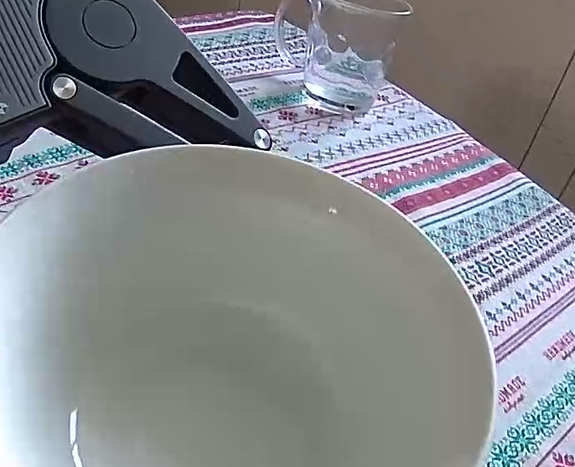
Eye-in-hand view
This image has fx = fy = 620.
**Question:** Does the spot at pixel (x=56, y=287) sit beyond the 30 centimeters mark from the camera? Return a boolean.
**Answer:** false

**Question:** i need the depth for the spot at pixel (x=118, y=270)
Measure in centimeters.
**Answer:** 13.6 centimeters

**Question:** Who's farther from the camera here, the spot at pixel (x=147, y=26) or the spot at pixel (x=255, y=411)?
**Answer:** the spot at pixel (x=147, y=26)

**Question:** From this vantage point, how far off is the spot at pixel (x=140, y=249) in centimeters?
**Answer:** 13.9 centimeters

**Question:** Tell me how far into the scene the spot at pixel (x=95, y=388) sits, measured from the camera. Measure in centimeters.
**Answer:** 13.0 centimeters

